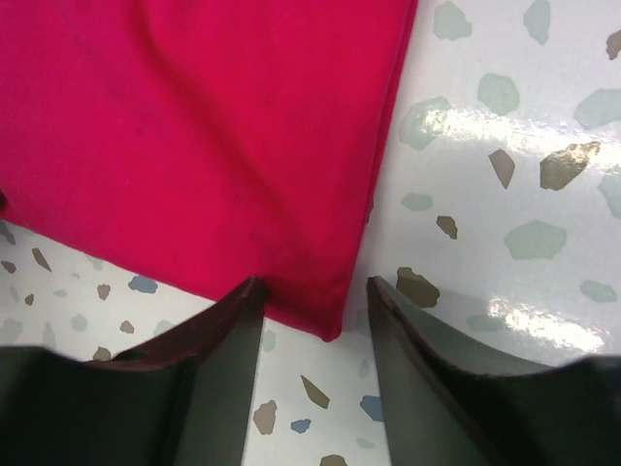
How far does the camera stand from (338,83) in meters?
0.141

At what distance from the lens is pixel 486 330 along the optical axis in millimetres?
147

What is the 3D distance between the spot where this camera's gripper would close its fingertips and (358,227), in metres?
0.028

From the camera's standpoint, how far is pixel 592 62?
4.80 inches

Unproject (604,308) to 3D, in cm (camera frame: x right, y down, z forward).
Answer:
(10.0, 2.4, 13.2)

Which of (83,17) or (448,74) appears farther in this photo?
(83,17)

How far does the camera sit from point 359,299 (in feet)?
0.534

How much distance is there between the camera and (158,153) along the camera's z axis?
6.59 inches

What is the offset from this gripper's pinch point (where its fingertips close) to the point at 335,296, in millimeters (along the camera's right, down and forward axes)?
(8, 6, 6)

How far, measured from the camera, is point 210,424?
65mm

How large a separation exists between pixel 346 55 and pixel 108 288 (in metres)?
0.176

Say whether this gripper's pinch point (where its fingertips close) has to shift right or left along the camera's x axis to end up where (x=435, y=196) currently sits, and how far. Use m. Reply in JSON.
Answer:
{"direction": "right", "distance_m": 0.046}

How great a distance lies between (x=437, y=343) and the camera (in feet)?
0.272

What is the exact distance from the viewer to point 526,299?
5.51 inches

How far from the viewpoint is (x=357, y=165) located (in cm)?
14.5

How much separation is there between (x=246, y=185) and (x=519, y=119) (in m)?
0.104

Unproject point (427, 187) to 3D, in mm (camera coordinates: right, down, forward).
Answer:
(42, -20, 146)

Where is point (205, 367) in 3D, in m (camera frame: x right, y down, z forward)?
(-0.019, 0.021, 0.063)

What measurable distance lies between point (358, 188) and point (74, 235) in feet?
0.484

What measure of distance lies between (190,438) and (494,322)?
0.399 ft

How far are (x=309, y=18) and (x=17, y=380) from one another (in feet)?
0.474

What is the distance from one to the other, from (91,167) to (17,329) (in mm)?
144

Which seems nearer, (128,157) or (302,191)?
(302,191)

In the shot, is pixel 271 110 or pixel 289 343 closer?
pixel 271 110

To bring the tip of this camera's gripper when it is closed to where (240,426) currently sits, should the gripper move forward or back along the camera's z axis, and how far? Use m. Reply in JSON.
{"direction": "back", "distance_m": 0.061}
